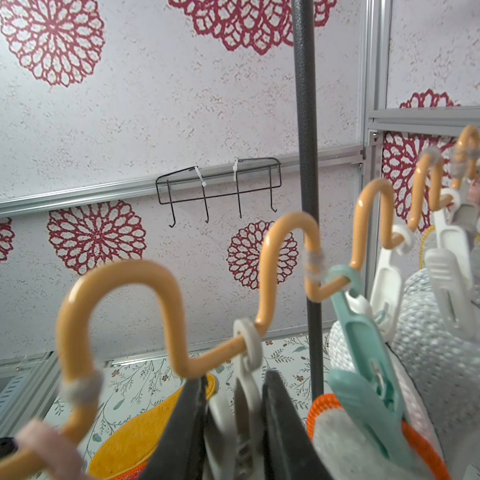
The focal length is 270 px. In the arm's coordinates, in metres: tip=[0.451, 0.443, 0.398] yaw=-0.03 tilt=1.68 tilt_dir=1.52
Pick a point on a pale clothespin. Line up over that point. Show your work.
Pale clothespin: pixel (244, 398)
Spot straight below the gripper: (235, 388)
Offset right in the image: about 0.003 m
Offset up in the image: about -0.009 m
Image right, in the arm's axes = (cos(yaw), sin(yaw)) = (cos(-0.03), sin(-0.03)) = (1.000, -0.030)
Image up, in the arm's axes = (-sin(yaw), cos(yaw)) = (0.030, 1.000)
Move = offset right * image right + offset up * image up = 0.003 * (1.000, -0.030) + (-0.009) * (0.030, 1.000) = (0.003, -0.009) m
New position = tip + move = (0.451, 0.443) + (0.003, -0.009) = (0.454, 0.434) m
Distance to move = sqrt(0.003^2 + (-0.009)^2) = 0.009 m
Lined up to begin with (within 0.02 m)? 0.009 < 0.02, so yes
